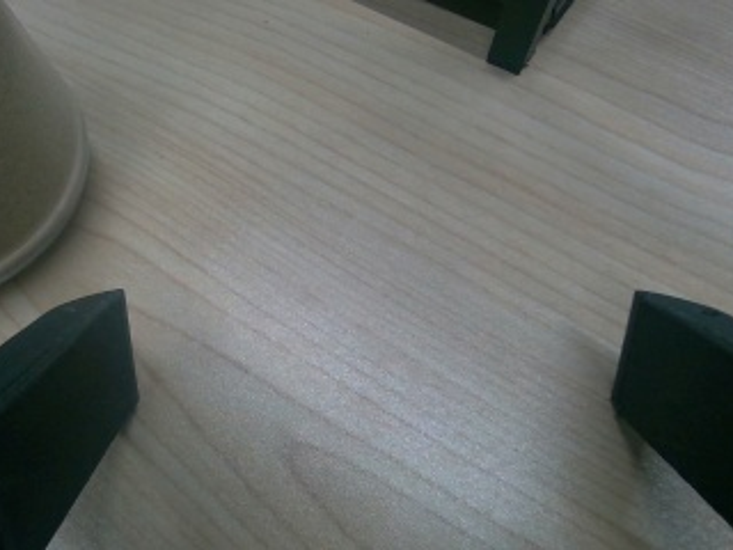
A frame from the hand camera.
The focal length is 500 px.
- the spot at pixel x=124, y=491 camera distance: 13 centimetres
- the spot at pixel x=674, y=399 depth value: 10 centimetres
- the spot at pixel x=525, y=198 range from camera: 17 centimetres
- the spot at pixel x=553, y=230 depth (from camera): 17 centimetres
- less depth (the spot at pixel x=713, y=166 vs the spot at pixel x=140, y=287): the spot at pixel x=140, y=287
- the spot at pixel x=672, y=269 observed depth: 17 centimetres
